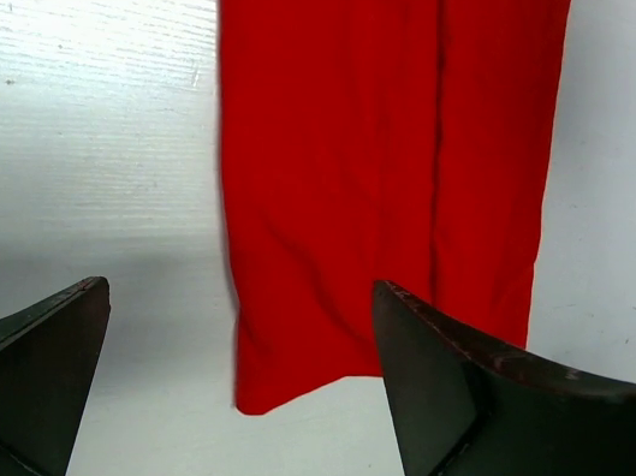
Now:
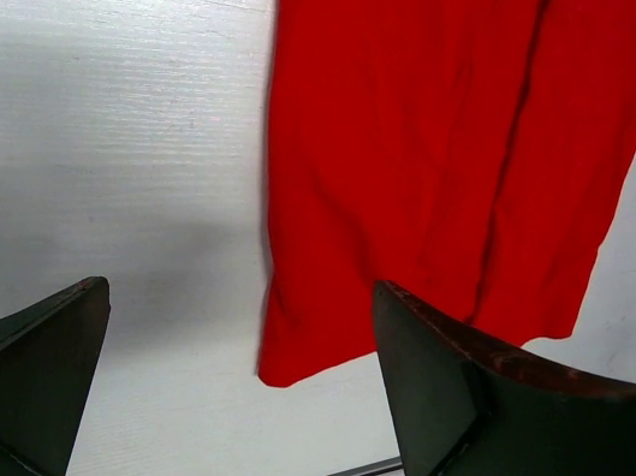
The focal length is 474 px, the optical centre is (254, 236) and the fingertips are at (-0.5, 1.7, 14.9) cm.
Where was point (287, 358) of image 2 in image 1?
[262, 386]
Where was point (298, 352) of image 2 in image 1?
[269, 381]
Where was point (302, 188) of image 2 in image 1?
[256, 234]
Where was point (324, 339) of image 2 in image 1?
[292, 368]
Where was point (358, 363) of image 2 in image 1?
[327, 394]
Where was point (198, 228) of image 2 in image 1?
[167, 272]
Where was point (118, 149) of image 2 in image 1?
[93, 206]
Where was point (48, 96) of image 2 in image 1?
[36, 164]
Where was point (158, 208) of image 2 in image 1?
[129, 256]
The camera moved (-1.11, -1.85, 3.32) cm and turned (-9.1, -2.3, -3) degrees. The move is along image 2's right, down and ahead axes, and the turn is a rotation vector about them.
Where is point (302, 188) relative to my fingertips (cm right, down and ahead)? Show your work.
Match in image 1: (256, 234)
Lens distortion: small
Corrected for the turn = (256, 234) rotated by (9.1, 2.3, 3) degrees = (277, 159)
Parallax in y = 159 - 188 = -29 px
Pixels from centre = 159 - 236 = -77 px
Depth = (focal length * move down - pixels from centre * move ahead) / parallax = (474 * (-1.85) - (-77) * 3.32) / (-29) = (-876.9 - (-255.64)) / (-29) = -621.26 / (-29) = 21.4 cm
Right of the camera = (x - centre x) * depth / focal length = (302 - 254) * 21.4 / 474 = 2.2 cm
Down from the camera = (y - centre y) * depth / focal length = (188 - 236) * 21.4 / 474 = -2.2 cm
Offset = (right, down, depth) - fingertips = (2.2, -2.2, 21.4) - (-0.5, 1.7, 14.9) = (2.7, -3.9, 6.5) cm
Would the fingertips close on that exact spot? no
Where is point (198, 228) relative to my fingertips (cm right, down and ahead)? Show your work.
Match in image 1: (167, 272)
Lens distortion: small
Corrected for the turn = (167, 272) rotated by (9.1, 2.3, 3) degrees = (187, 193)
Parallax in y = 193 - 228 = -35 px
Pixels from centre = 193 - 236 = -43 px
Depth = (focal length * move down - pixels from centre * move ahead) / parallax = (474 * (-1.85) - (-43) * 3.32) / (-35) = (-876.9 - (-142.76)) / (-35) = -734.14 / (-35) = 21.0 cm
Right of the camera = (x - centre x) * depth / focal length = (198 - 254) * 21.0 / 474 = -2.5 cm
Down from the camera = (y - centre y) * depth / focal length = (228 - 236) * 21.0 / 474 = -0.4 cm
Offset = (right, down, depth) - fingertips = (-2.5, -0.4, 21.0) - (-0.5, 1.7, 14.9) = (-2.0, -2.1, 6.1) cm
Would the fingertips close on that exact spot? no
